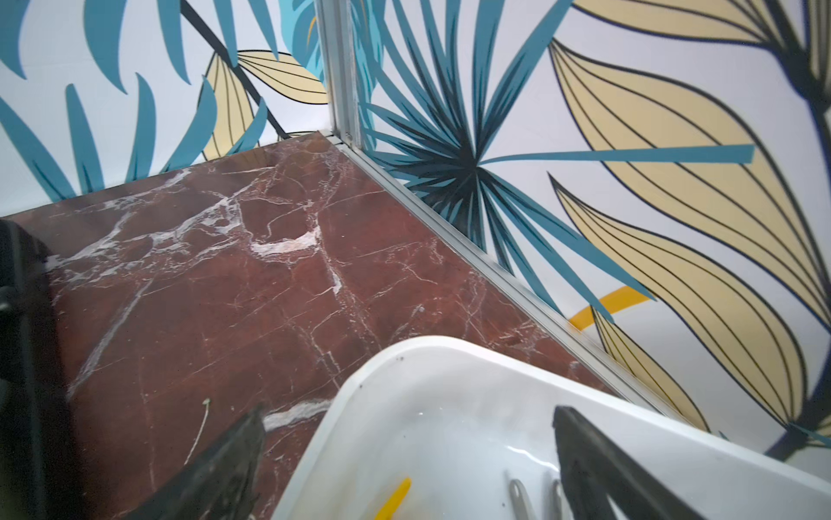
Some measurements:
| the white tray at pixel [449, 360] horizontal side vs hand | right |
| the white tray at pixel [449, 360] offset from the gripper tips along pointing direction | 51 millimeters |
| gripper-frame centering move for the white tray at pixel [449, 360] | right by 21 millimeters, down by 26 millimeters |
